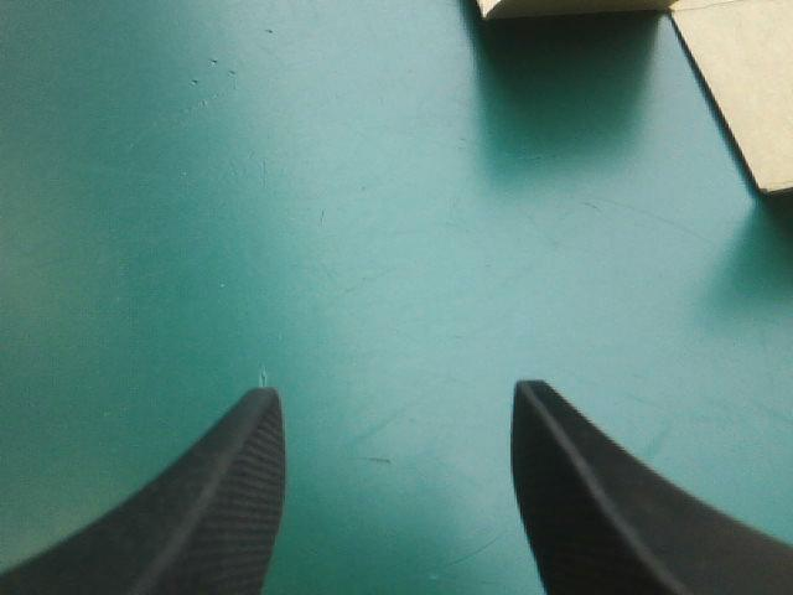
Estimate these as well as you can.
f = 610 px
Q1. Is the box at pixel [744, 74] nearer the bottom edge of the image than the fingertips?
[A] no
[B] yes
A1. [A] no

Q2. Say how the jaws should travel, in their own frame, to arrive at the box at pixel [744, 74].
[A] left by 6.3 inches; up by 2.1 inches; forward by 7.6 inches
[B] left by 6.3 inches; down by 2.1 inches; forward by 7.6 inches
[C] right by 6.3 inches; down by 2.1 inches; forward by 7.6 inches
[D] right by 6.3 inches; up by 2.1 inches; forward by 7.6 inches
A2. [D] right by 6.3 inches; up by 2.1 inches; forward by 7.6 inches

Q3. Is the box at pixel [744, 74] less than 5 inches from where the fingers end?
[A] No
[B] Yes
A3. [A] No

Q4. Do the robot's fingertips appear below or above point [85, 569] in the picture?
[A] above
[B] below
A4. [A] above

